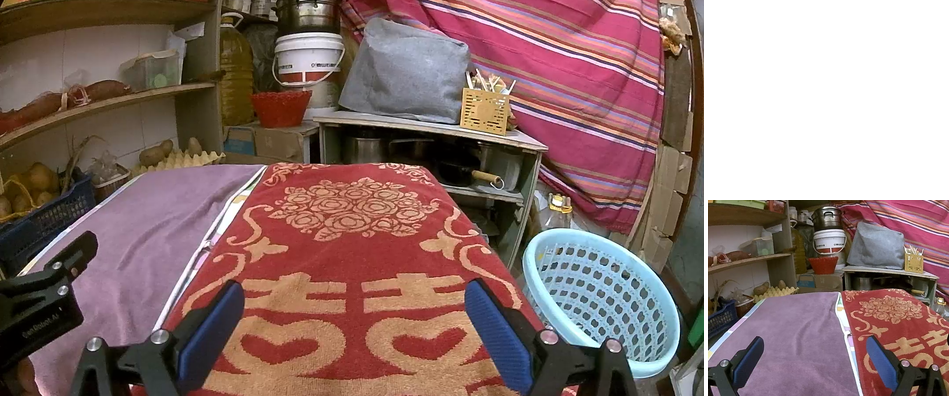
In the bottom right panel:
Input: Where along the depth axis is the dark blue crate at (711, 323), counting from the camera, in inches?
Output: 13.0
Input: How far away does the purple towel at (794, 345) sit from the point where this was shot, in inches?
Output: 9.9
Input: Say the depth of point (808, 269). Use inches.
Output: 46.8
Input: At what distance from the camera does point (745, 211) appear, in inches?
Output: 17.1
Input: At what distance from the camera does point (825, 225) appear, in inches?
Output: 37.7
